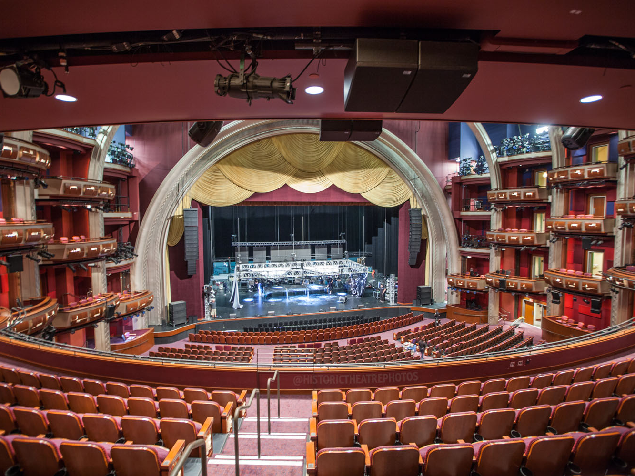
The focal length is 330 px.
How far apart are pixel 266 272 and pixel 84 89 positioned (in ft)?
60.0

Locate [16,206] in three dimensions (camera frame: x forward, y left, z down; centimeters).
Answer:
(1054, 955, -100)

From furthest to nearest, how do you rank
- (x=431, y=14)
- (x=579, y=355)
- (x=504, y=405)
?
1. (x=579, y=355)
2. (x=504, y=405)
3. (x=431, y=14)

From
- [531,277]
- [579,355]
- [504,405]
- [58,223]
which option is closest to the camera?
[504,405]

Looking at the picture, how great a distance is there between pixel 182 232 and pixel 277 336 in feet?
26.3

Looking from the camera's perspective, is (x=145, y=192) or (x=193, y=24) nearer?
(x=193, y=24)

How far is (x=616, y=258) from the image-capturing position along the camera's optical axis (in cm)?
1205

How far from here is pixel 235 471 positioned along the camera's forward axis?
312 centimetres

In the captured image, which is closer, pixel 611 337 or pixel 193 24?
pixel 193 24

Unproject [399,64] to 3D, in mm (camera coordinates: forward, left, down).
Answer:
(2434, -602, -1270)

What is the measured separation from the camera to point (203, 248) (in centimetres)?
1972

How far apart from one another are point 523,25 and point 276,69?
6.70 ft

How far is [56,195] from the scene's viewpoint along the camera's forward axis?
11.5 meters

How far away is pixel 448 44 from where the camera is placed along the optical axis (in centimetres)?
248

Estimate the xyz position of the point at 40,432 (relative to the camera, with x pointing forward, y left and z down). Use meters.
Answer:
(3.63, 3.02, 2.13)

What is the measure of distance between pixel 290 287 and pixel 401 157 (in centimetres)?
1146

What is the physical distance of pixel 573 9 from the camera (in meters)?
2.19

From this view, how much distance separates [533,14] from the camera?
2.29 meters

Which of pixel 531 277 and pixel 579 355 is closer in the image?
pixel 579 355

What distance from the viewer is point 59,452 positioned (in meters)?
3.00

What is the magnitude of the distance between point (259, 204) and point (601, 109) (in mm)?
18344

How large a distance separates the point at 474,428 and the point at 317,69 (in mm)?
4220

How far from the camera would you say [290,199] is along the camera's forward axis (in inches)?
789
